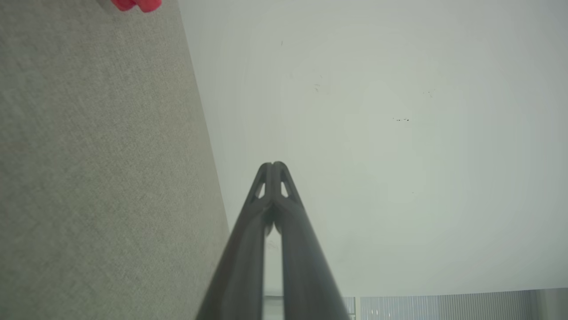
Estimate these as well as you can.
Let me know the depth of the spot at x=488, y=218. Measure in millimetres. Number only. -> 796
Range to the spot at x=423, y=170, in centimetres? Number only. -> 69.9
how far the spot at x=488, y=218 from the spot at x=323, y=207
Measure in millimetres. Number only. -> 647
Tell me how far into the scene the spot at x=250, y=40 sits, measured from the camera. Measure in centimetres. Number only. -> 50.3
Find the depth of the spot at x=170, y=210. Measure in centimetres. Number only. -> 26.0
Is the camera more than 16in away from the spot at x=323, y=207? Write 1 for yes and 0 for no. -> 1
